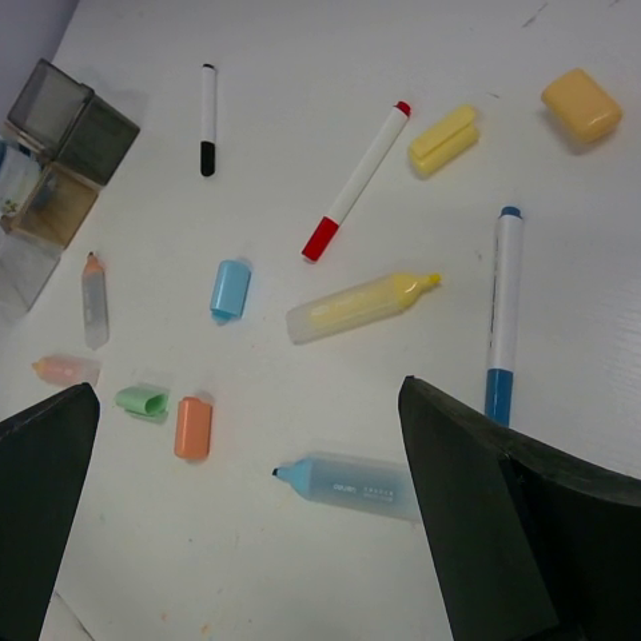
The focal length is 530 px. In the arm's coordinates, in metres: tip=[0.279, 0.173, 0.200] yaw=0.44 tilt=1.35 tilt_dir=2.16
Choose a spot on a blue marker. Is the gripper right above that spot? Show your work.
Blue marker: at (510, 226)
Spot straight below the gripper: (449, 471)
Gap right in the picture ≈ 0.059 m
Gap up in the picture ≈ 0.123 m
Picture right, in the arm's axes = (cos(yaw), sin(yaw)) = (cos(0.44), sin(0.44)) = (0.905, 0.426)
Picture up, in the arm's axes = (-sin(yaw), cos(yaw)) = (-0.426, 0.905)
Move = gap right × picture right + gap up × picture up = 0.059 × (0.905, 0.426) + 0.123 × (-0.426, 0.905) = (0.001, 0.136) m
Goal = tip + move = (0.279, 0.173) + (0.001, 0.136) = (0.280, 0.309) m
Distance to move = √(0.001² + 0.136²) = 0.136 m
Lined up (within 0.02 m)? 0.136 ≥ 0.02, so no
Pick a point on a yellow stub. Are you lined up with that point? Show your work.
Yellow stub: at (585, 107)
Spot straight below the gripper: (449, 471)
Gap right in the picture ≈ 0.108 m
Gap up in the picture ≈ 0.169 m
Picture right, in the arm's axes = (cos(yaw), sin(yaw)) = (cos(0.44), sin(0.44)) = (0.905, 0.426)
Picture up, in the arm's axes = (-sin(yaw), cos(yaw)) = (-0.426, 0.905)
Move = gap right × picture right + gap up × picture up = 0.108 × (0.905, 0.426) + 0.169 × (-0.426, 0.905) = (0.026, 0.199) m
Goal = tip + move = (0.279, 0.173) + (0.026, 0.199) = (0.305, 0.372) m
Distance to move = √(0.026² + 0.199²) = 0.201 m
Lined up (within 0.02 m)? 0.201 ≥ 0.02, so no
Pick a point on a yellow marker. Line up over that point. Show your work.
Yellow marker: at (454, 134)
Spot straight below the gripper: (449, 471)
Gap right in the picture ≈ 0.043 m
Gap up in the picture ≈ 0.190 m
Picture right, in the arm's axes = (cos(yaw), sin(yaw)) = (cos(0.44), sin(0.44)) = (0.905, 0.426)
Picture up, in the arm's axes = (-sin(yaw), cos(yaw)) = (-0.426, 0.905)
Move = gap right × picture right + gap up × picture up = 0.043 × (0.905, 0.426) + 0.190 × (-0.426, 0.905) = (-0.042, 0.190) m
Goal = tip + move = (0.279, 0.173) + (-0.042, 0.190) = (0.237, 0.363) m
Distance to move = √((-0.042)² + 0.190²) = 0.195 m
Lined up before the move (within 0.02 m)? 0.195 ≥ 0.02, so no
